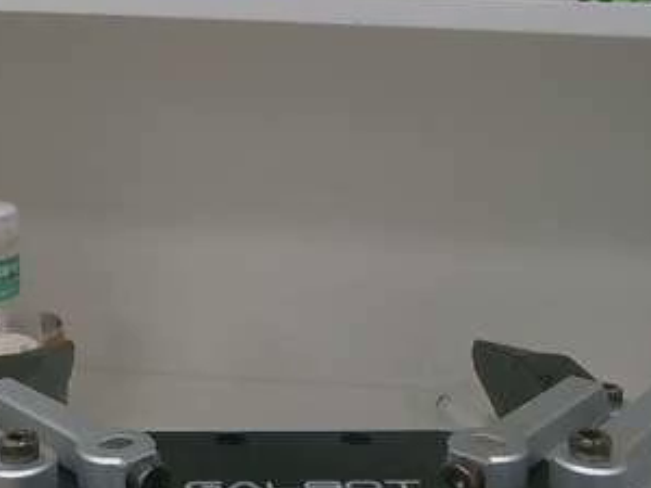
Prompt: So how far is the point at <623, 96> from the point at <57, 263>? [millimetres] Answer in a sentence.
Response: The segment joining the point at <623, 96> and the point at <57, 263> has a length of 506 mm.

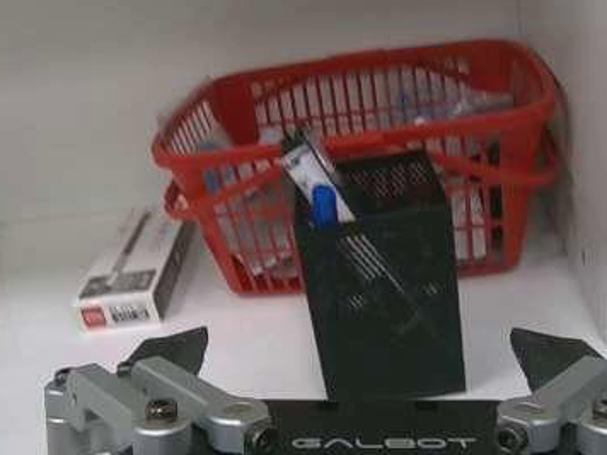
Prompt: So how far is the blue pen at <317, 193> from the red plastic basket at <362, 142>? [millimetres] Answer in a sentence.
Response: The segment joining the blue pen at <317, 193> and the red plastic basket at <362, 142> has a length of 59 mm.

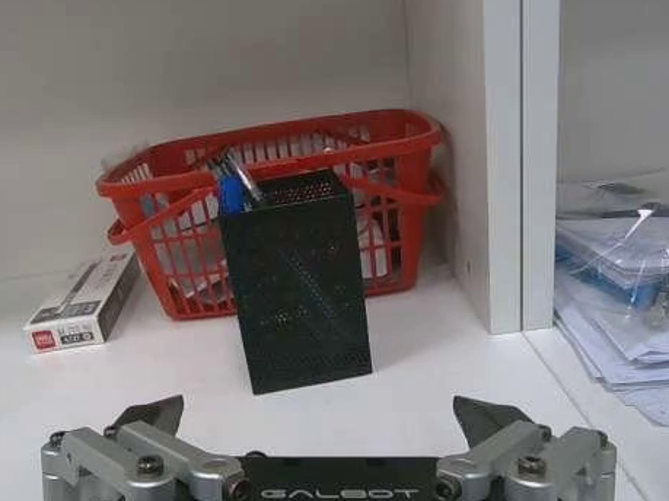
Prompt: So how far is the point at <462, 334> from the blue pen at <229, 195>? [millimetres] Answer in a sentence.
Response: The segment joining the point at <462, 334> and the blue pen at <229, 195> has a length of 173 mm.

